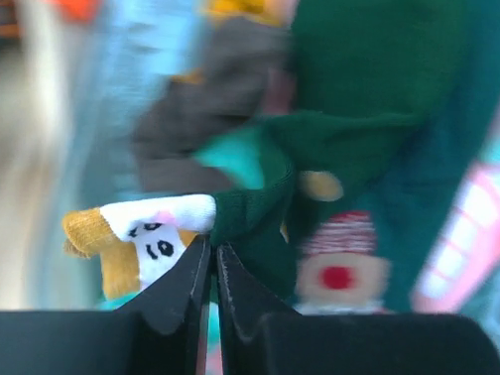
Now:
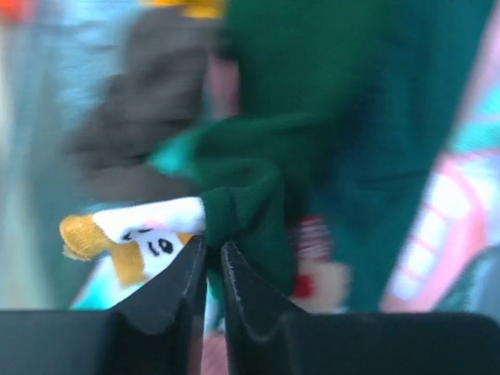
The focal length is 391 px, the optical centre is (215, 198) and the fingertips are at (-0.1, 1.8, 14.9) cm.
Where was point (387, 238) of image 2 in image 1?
[421, 239]
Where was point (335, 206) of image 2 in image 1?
[380, 206]
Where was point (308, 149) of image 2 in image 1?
[359, 151]
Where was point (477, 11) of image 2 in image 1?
out of view
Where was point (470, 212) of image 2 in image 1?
[497, 221]
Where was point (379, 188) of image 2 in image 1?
[415, 193]
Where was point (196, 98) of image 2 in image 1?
[259, 98]
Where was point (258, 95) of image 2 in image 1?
[318, 98]
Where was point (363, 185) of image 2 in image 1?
[404, 188]
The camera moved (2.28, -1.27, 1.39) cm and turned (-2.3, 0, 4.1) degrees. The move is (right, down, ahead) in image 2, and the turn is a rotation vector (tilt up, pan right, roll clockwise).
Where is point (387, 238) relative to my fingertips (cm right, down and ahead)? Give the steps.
In image 1: (421, 239)
Lens distortion: small
With the camera's turn undone = (421, 239) rotated by (2.3, 0, -4.1) degrees = (422, 208)
Disparity in x = 422 - 387 = 35 px
Pixels from centre = 422 - 215 = 207 px
Depth = (focal length * move right - pixels from centre * move ahead) / disparity = (391 * 2.28 - 207 * 1.39) / 35 = (891.48 - 287.73) / 35 = 603.75 / 35 = 17.2 cm
Right of the camera = (x - centre x) * depth / focal length = (387 - 215) * 17.2 / 391 = 7.6 cm
Down from the camera = (y - centre y) * depth / focal length = (238 - 198) * 17.2 / 391 = 1.8 cm
Offset = (right, down, depth) - fingertips = (7.6, 1.8, 17.2) - (-0.1, 1.8, 14.9) = (7.7, 0.0, 2.3) cm
Between the fingers? no
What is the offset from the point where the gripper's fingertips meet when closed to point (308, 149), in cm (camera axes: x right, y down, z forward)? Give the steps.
In image 1: (359, 151)
Lens distortion: small
With the camera's turn undone = (359, 151) rotated by (2.3, 0, -4.1) degrees = (356, 125)
Disparity in x = 356 - 308 = 48 px
Pixels from centre = 356 - 215 = 141 px
Depth = (focal length * move right - pixels from centre * move ahead) / disparity = (391 * 2.28 - 141 * 1.39) / 48 = (891.48 - 195.99) / 48 = 695.49 / 48 = 14.5 cm
Right of the camera = (x - centre x) * depth / focal length = (308 - 215) * 14.5 / 391 = 3.4 cm
Down from the camera = (y - centre y) * depth / focal length = (149 - 198) * 14.5 / 391 = -1.8 cm
Offset = (right, down, depth) - fingertips = (3.4, -1.8, 14.5) - (-0.1, 1.8, 14.9) = (3.5, -3.6, -0.4) cm
Between the fingers? no
